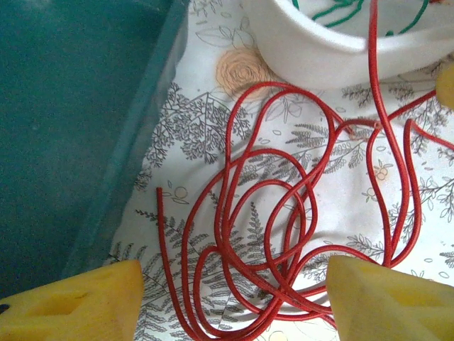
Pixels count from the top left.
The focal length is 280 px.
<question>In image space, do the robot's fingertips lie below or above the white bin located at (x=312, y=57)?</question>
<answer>below</answer>
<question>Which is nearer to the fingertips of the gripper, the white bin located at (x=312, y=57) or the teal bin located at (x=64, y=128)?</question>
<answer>white bin</answer>
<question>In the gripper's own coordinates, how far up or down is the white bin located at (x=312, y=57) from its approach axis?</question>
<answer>up 6.2 cm</answer>
